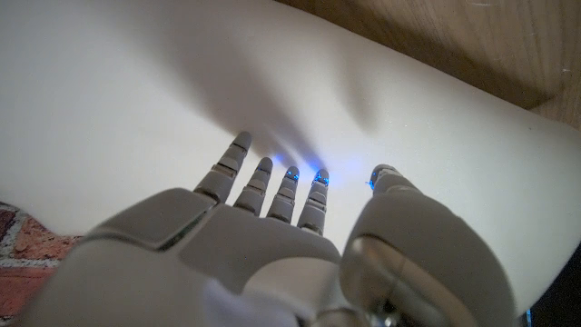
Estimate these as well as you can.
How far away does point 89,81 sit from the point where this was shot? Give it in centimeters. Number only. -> 14
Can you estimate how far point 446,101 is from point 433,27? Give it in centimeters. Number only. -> 8
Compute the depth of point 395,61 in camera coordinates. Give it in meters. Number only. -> 0.14
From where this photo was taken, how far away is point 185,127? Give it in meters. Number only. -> 0.15
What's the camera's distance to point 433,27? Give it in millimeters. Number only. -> 175
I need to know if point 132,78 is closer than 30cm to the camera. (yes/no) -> Yes
